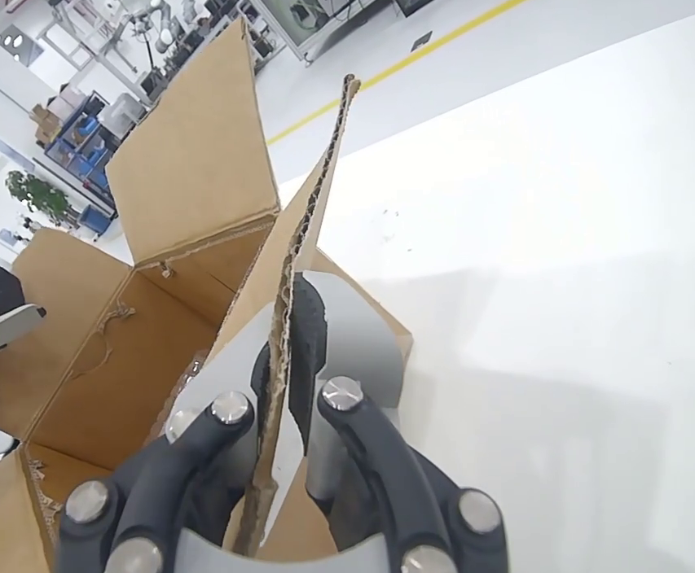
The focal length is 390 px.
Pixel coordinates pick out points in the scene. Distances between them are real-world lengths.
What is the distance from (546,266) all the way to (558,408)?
4.17 inches

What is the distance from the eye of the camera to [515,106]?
1.392ft

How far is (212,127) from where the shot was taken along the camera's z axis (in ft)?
0.869

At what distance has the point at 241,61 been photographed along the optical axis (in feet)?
0.773

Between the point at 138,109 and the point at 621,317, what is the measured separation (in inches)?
247.17

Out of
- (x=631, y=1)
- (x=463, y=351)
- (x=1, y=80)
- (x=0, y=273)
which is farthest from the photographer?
(x=1, y=80)

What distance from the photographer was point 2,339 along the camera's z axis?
28.2 cm

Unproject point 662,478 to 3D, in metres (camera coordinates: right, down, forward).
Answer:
(0.150, 0.092, 0.193)

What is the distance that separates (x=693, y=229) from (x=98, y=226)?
724.2 centimetres

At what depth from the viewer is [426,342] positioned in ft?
1.061

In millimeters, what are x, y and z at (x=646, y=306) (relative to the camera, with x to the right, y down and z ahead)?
(172, 12, 243)

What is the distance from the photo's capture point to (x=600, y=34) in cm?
138.4

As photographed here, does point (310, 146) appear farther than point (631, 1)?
Yes

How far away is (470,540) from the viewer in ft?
0.207

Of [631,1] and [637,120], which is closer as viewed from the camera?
[637,120]

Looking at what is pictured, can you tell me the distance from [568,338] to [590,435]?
62 mm

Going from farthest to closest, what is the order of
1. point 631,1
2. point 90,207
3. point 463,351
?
1. point 90,207
2. point 631,1
3. point 463,351

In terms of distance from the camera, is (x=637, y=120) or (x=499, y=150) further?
(x=499, y=150)

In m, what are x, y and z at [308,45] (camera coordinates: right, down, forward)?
(-0.354, -2.039, 3.365)

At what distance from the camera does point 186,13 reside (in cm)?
469.9

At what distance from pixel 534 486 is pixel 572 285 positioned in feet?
0.436

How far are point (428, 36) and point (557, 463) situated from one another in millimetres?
2531

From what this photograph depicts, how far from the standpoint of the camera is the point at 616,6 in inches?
55.70
